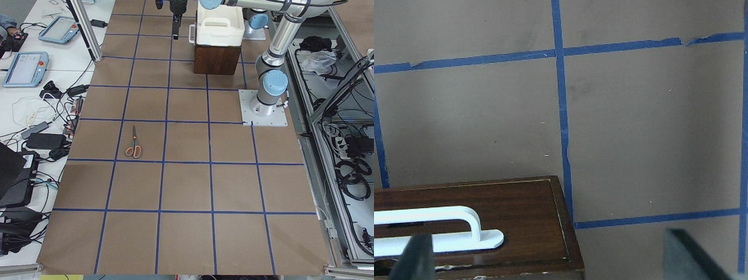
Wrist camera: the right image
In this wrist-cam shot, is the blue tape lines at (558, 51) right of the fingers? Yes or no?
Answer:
Yes
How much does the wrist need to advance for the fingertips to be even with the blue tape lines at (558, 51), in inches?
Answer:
13.0
